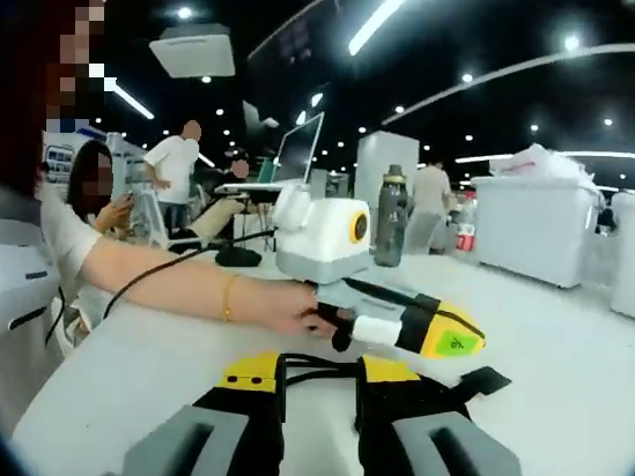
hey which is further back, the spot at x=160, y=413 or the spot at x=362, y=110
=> The spot at x=362, y=110.
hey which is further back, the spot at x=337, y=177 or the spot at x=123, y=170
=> The spot at x=337, y=177.
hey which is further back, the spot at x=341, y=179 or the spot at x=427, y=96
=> The spot at x=341, y=179.
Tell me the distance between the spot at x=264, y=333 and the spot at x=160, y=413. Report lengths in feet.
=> ~0.5 feet.
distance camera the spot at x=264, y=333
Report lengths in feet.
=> ~0.8 feet.
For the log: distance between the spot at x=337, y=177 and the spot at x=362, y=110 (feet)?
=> ~6.0 feet.
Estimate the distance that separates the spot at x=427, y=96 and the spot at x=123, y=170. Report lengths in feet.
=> ~18.1 feet.
